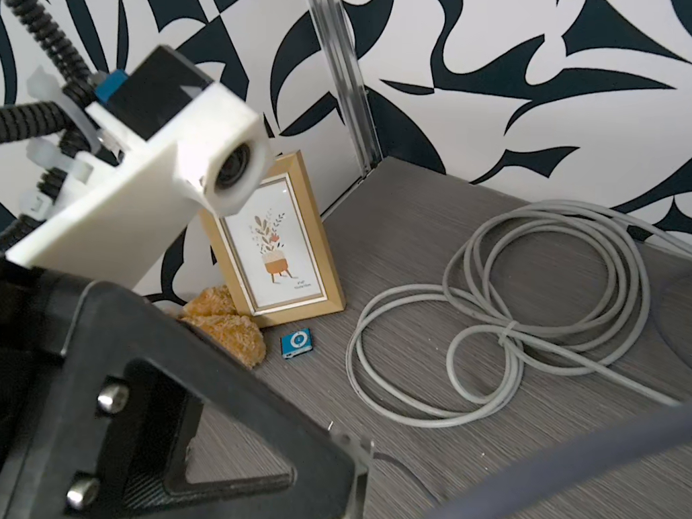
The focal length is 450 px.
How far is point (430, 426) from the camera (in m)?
0.45
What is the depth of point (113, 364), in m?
0.10
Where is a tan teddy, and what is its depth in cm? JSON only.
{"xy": [213, 315], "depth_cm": 57.4}
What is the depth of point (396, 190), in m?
0.69
